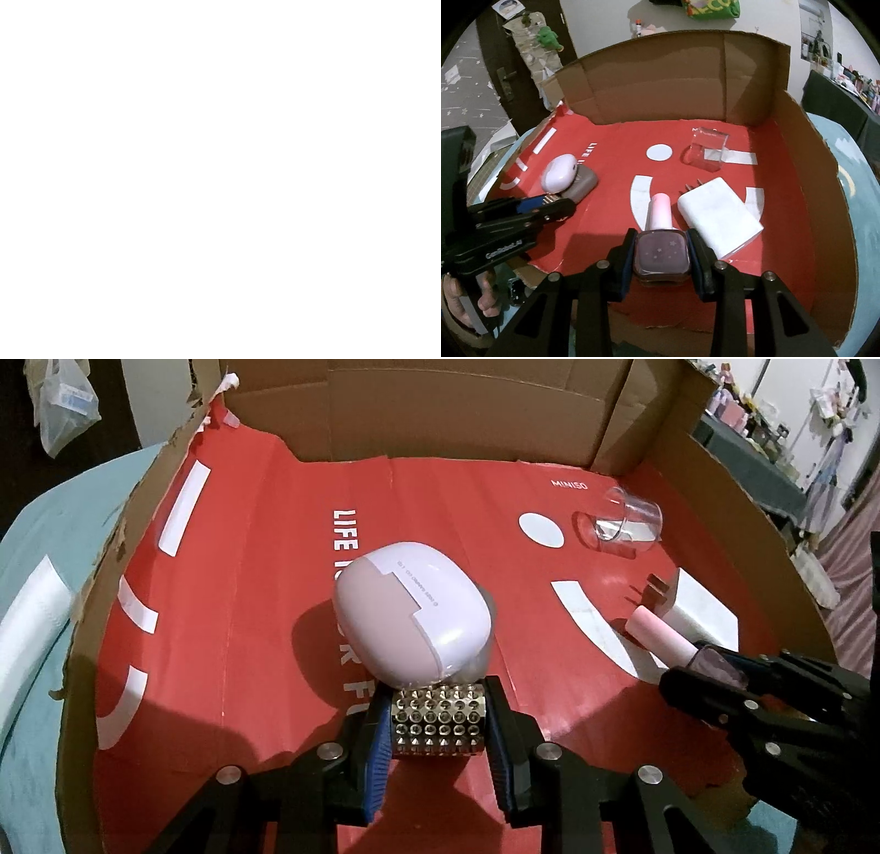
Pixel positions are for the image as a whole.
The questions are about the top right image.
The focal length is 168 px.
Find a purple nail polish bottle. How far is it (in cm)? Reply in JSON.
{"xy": [661, 254], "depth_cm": 9.4}
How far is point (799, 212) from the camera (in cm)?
10.3
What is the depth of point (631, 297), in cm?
10.8
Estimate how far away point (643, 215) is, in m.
0.15
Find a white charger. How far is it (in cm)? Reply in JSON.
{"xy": [718, 217], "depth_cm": 11.4}
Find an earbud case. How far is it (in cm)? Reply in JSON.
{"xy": [559, 176], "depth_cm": 15.2}
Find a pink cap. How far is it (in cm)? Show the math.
Location: (661, 210)
Opposite edges: (651, 211), (671, 211)
Apparent span = 671 − 651 = 20 px
Real span ≈ 1.6 cm
Distance = focal length × real span ÷ apparent span = 168 × 1.6 ÷ 20 = 13.4 cm
